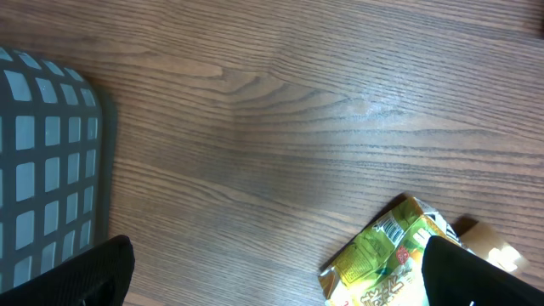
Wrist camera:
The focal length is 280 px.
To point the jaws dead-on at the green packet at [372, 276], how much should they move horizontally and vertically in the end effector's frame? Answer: 3.7 in right, then 5.7 in down
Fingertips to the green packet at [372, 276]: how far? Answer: about 8.0 in
